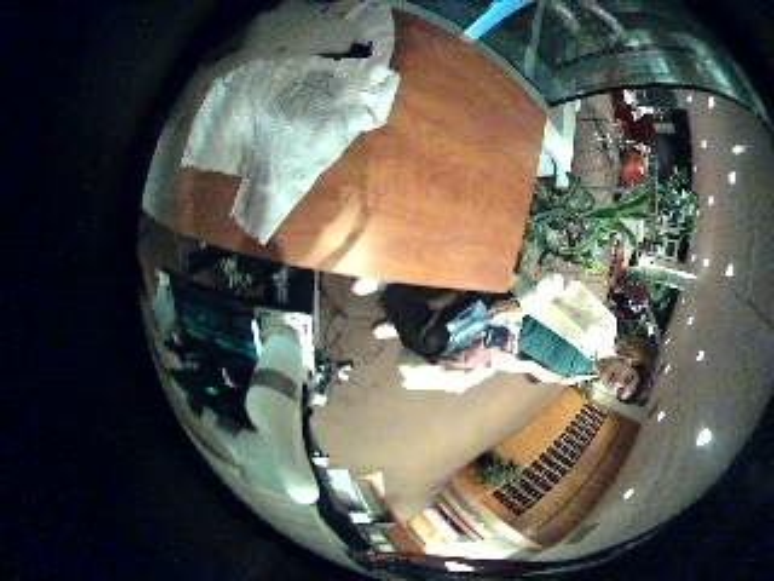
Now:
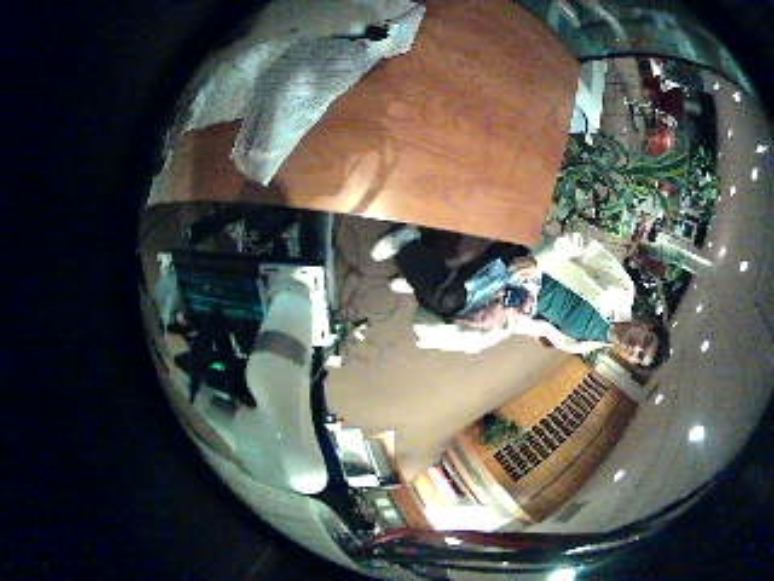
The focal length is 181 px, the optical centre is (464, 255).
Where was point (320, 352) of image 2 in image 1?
[306, 389]
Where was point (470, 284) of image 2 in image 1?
[452, 325]
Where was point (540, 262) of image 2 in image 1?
[523, 305]
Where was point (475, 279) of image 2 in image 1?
[456, 320]
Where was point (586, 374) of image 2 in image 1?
[583, 404]
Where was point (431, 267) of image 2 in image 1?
[414, 307]
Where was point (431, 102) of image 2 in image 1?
[405, 173]
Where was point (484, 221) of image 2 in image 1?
[454, 275]
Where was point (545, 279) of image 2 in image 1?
[526, 320]
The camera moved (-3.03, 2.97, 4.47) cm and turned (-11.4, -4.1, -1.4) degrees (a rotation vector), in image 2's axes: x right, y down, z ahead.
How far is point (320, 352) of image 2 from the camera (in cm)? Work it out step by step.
In image 1: (306, 389)
Lens distortion: too large to triangulate
Depth ≈ 48.3 cm
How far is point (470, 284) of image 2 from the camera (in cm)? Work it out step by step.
In image 1: (452, 325)
Lens distortion: small
Corrected for the turn = (452, 325) rotated by (11.4, 4.1, 1.4) degrees = (464, 286)
Shift in x = 464 - 470 = -6 px, too small to triangulate
Depth ≈ 62.2 cm
